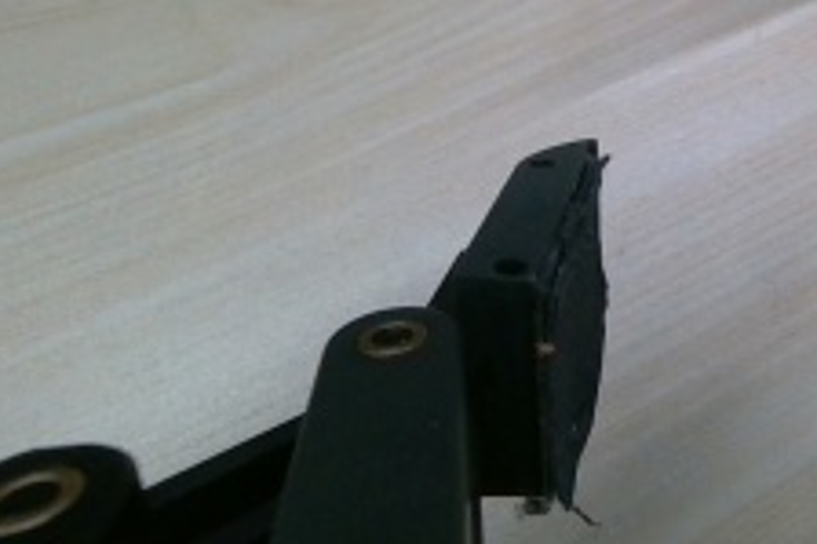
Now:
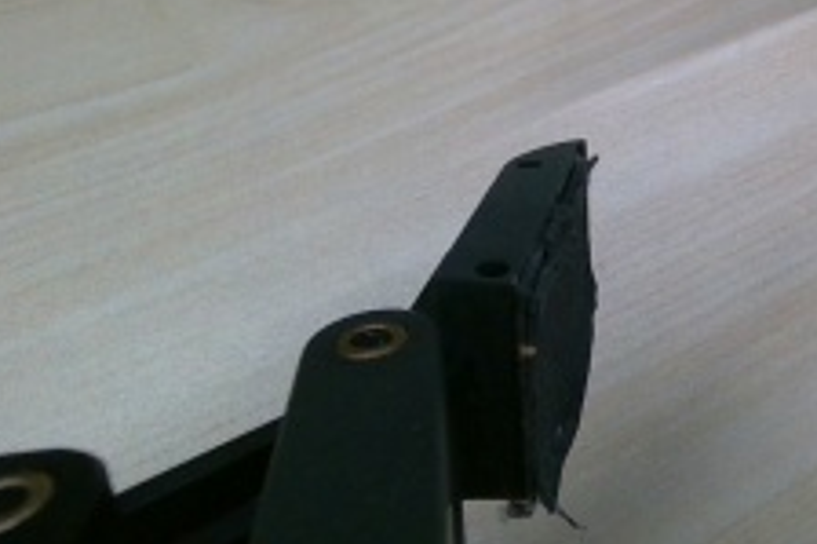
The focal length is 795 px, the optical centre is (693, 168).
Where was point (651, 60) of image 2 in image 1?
[666, 49]
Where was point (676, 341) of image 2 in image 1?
[697, 323]
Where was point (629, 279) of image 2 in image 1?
[649, 264]
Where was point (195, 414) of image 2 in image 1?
[235, 400]
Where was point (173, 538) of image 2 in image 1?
on the gripper
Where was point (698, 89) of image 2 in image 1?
[714, 77]
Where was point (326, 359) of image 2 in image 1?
on the gripper
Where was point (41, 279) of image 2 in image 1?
[88, 274]
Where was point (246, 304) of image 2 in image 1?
[280, 295]
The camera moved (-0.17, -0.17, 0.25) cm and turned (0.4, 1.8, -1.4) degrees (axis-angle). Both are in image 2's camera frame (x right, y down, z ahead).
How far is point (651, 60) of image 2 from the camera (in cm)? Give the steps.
In image 1: (666, 49)
Lens distortion: small
Without the rotation = (666, 49) rotated by (-0.4, -1.8, 1.4) degrees = (644, 54)
Parallax in x = 644 - 651 = -7 px, too small to triangulate
Depth ≈ 17.9 cm
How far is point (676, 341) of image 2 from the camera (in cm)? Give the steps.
In image 1: (697, 323)
Lens distortion: small
Without the rotation = (697, 323) rotated by (-0.4, -1.8, 1.4) degrees = (668, 329)
Parallax in y = 329 - 341 = -12 px
Pixels from centre = 329 - 168 = 161 px
Depth = (focal length * move down - pixels from centre * move ahead) / parallax = (795 * (-0.17) - 161 * 0.25) / (-12) = (-135.15 - 40.25) / (-12) = -175.4 / (-12) = 14.6 cm
